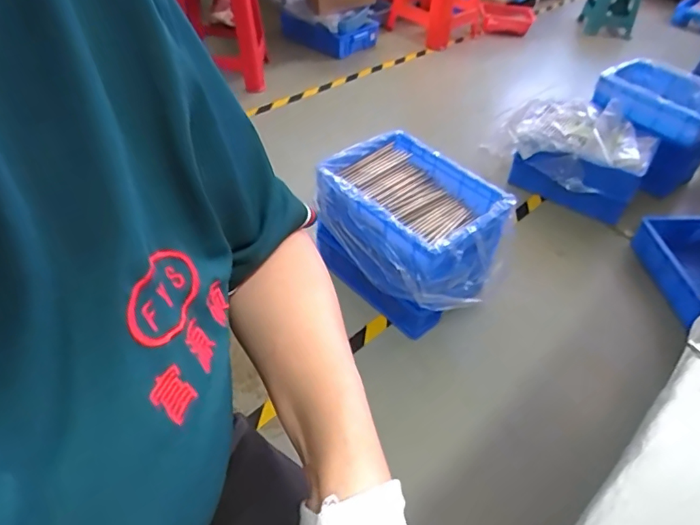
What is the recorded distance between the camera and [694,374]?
34.5 cm

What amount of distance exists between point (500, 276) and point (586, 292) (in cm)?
30.1

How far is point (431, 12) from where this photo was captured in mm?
2137

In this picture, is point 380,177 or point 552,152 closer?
point 380,177

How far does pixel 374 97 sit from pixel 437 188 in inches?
46.06

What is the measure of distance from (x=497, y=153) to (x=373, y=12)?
2.995 ft

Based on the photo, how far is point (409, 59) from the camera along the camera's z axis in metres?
2.224

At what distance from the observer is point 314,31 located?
2165 millimetres

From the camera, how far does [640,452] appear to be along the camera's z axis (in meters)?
0.301

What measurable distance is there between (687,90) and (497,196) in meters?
0.830

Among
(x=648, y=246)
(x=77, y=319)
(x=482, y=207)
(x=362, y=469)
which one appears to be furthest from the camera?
(x=648, y=246)

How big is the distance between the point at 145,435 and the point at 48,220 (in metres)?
0.081

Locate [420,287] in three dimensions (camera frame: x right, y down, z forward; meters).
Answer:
(0.156, 0.055, 1.115)

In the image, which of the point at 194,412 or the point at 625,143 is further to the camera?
the point at 625,143

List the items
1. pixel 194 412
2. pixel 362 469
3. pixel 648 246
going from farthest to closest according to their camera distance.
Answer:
pixel 648 246, pixel 362 469, pixel 194 412

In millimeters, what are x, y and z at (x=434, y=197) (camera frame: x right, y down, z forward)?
(211, -160, 1251)

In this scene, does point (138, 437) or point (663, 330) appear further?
point (663, 330)

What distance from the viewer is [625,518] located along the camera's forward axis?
0.895 ft

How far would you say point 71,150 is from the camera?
185 mm

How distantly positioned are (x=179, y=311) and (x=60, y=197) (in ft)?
0.209

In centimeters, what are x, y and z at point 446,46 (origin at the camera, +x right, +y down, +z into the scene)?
(43.9, -97.1, 227.0)

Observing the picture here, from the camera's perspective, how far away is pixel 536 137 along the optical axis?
1.509 meters

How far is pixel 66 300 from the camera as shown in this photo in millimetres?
177
